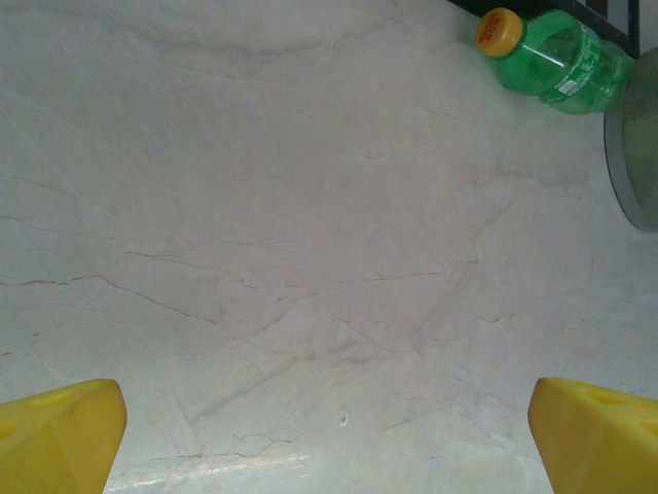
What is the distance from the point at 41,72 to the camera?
17.2cm

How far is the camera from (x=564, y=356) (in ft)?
1.261

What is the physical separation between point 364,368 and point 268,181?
0.432ft

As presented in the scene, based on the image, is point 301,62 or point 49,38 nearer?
point 49,38

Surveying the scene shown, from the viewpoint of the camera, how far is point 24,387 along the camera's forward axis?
0.166 metres

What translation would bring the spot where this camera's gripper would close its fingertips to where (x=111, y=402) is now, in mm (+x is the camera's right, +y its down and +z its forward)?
(-48, -1, -4)

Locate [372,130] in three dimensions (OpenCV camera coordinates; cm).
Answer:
(3.3, -7.8, 26.7)

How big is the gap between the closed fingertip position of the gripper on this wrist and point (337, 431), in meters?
0.172

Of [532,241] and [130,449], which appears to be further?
[532,241]

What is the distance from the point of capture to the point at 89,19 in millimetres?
182

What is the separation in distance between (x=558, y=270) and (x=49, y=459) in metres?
0.414

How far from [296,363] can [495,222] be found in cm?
20.5

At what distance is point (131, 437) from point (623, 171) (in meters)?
0.504

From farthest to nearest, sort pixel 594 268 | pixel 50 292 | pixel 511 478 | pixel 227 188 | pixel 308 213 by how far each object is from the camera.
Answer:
pixel 594 268, pixel 511 478, pixel 308 213, pixel 227 188, pixel 50 292

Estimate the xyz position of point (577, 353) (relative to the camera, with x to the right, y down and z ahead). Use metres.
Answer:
(0.252, 0.104, 0.396)

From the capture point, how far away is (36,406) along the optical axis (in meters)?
0.076

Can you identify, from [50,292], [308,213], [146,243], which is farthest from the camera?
[308,213]

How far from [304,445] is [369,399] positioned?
51mm

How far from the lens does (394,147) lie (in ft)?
0.905

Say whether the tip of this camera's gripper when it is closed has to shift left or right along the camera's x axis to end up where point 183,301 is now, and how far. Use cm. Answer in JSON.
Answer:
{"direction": "left", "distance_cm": 7.0}

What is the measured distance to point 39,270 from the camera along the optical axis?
0.169 m

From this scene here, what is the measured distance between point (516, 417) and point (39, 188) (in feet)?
1.226

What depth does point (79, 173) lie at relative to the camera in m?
0.178

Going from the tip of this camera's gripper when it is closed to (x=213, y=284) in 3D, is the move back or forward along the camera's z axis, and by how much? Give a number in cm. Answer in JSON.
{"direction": "forward", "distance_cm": 11.6}

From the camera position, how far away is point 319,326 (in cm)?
24.1

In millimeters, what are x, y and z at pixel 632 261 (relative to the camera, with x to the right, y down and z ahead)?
(362, 16, 467)

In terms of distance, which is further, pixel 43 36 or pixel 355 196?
pixel 355 196
